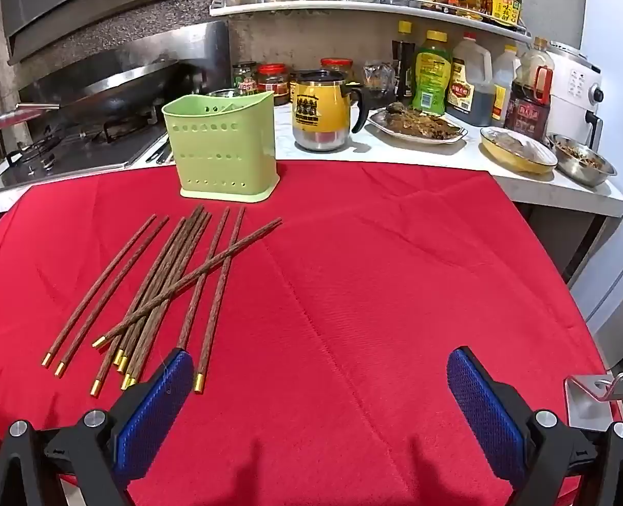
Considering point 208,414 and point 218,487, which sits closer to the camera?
point 218,487

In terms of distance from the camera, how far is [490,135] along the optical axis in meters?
0.55

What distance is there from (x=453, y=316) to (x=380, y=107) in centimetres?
64.9

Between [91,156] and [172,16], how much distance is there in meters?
0.47

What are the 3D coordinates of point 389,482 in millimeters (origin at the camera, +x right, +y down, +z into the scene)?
(52, 153, 167)

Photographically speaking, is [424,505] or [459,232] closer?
[424,505]

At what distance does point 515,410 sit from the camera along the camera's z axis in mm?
63

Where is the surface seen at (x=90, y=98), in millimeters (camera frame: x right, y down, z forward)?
(-465, -328, 484)

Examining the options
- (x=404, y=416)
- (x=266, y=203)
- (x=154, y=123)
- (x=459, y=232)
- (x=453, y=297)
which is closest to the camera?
(x=404, y=416)

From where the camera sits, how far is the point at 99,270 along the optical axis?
31.9cm

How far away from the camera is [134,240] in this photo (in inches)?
14.02

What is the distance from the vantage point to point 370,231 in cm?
36.4

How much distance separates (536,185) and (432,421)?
0.53 meters

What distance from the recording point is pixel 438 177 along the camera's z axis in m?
0.47

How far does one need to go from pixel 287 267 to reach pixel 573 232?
861 mm

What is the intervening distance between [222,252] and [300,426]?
0.638 ft

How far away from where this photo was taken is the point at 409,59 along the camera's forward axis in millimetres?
691

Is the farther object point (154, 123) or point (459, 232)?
point (154, 123)

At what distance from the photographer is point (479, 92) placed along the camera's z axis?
25.90 inches

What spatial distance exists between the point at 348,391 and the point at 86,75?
1.17 m

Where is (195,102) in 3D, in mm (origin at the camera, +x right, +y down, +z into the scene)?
(-170, -221, 405)

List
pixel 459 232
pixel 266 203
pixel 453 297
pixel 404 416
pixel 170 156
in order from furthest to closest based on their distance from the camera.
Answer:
pixel 170 156
pixel 266 203
pixel 459 232
pixel 453 297
pixel 404 416

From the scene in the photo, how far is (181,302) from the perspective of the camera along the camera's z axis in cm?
28.6
